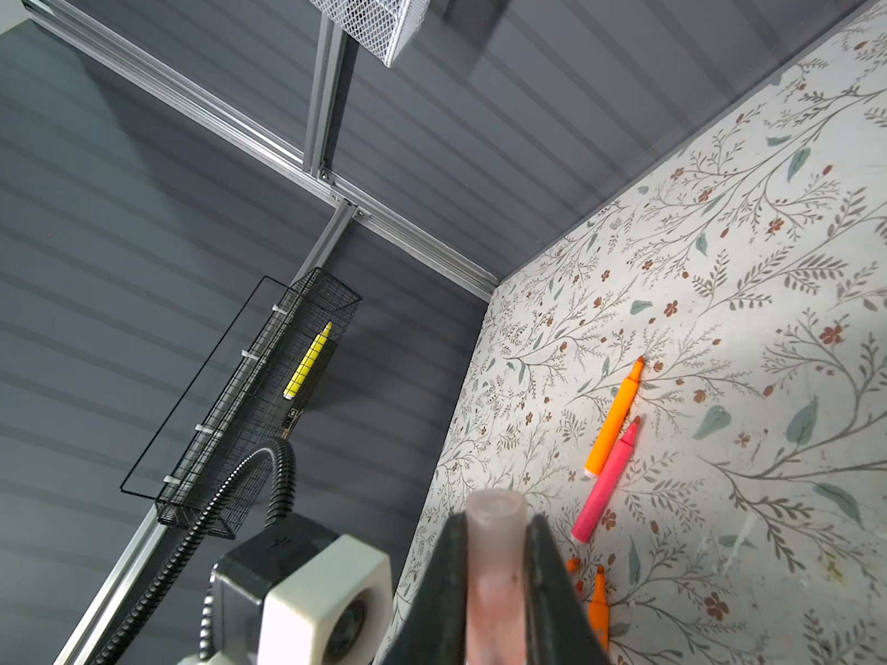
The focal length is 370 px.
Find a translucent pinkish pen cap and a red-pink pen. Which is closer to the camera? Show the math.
Translucent pinkish pen cap: at (496, 553), depth ≈ 7.7 cm
Red-pink pen: at (605, 486), depth ≈ 34.0 cm
Depths: 7.7 < 34.0
Answer: translucent pinkish pen cap
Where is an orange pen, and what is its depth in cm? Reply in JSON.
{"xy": [616, 417], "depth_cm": 36.5}
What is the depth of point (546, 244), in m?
0.79
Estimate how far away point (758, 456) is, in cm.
25.3
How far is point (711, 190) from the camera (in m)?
0.41
